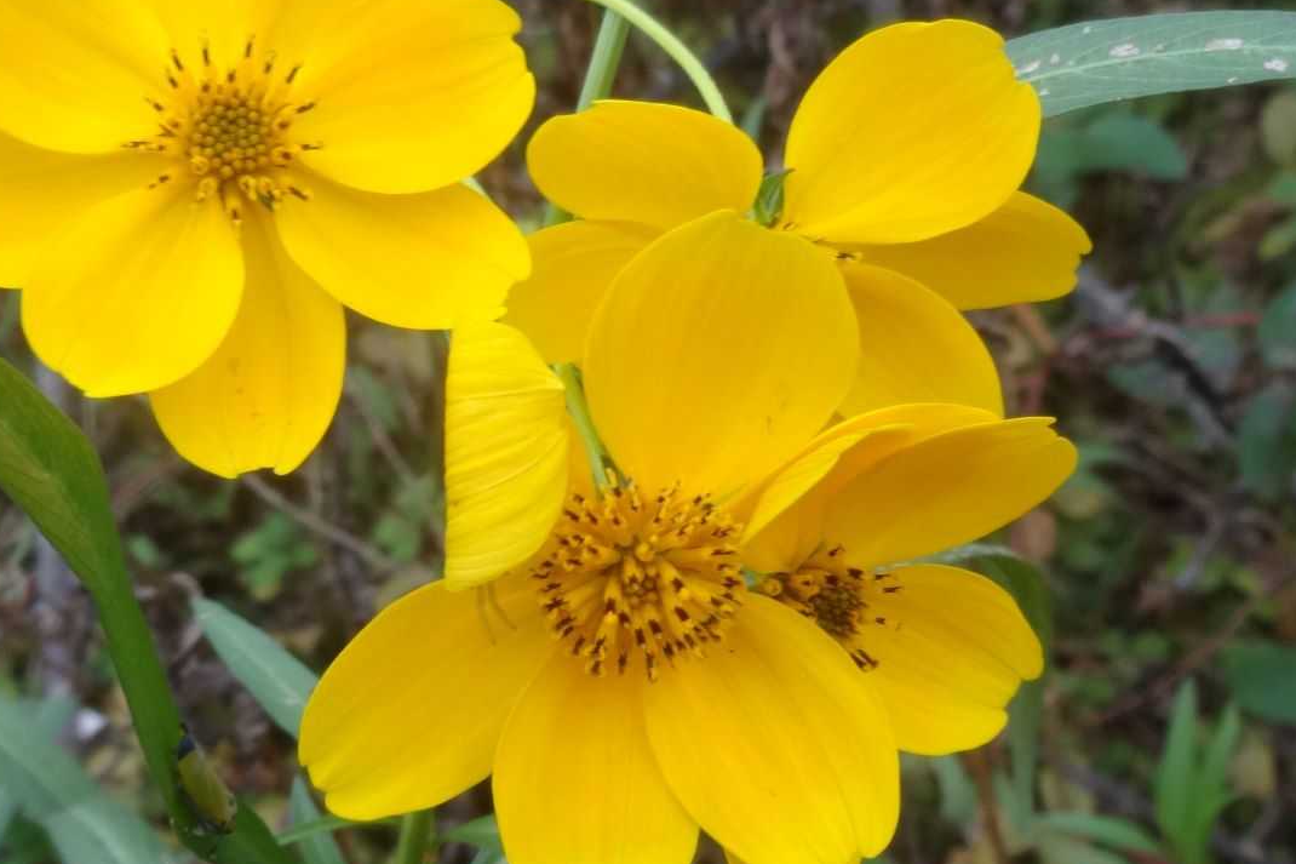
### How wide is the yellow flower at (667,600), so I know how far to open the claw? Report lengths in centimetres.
4.5 cm

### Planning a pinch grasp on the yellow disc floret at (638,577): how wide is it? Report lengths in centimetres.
1.4 cm

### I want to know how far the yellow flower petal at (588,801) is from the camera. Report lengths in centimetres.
14.8 cm

